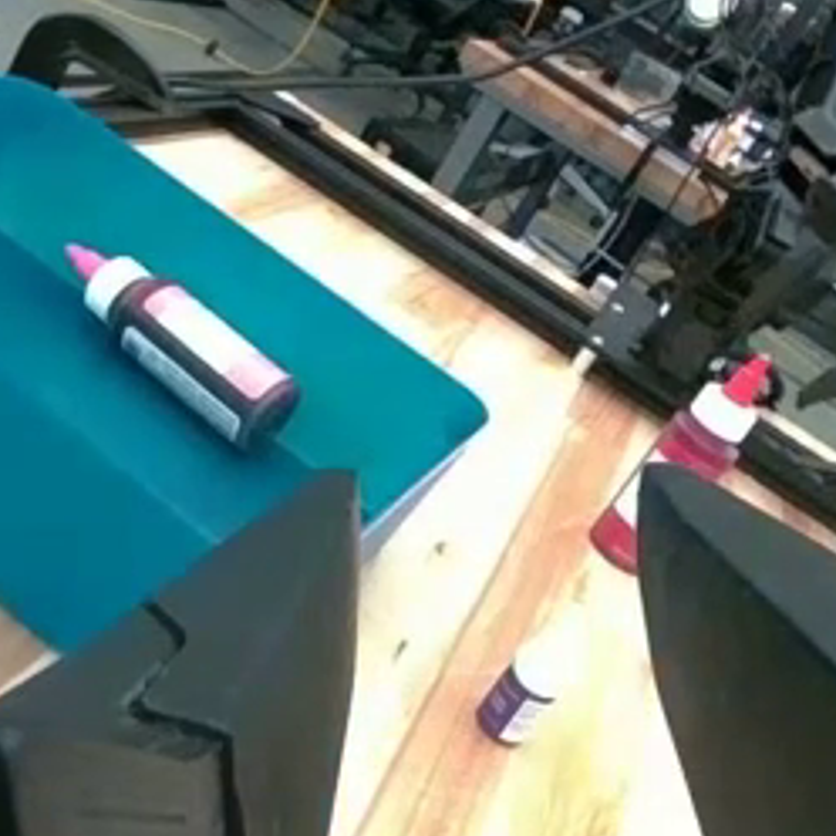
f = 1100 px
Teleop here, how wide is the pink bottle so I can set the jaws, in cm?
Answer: ~3.5 centimetres
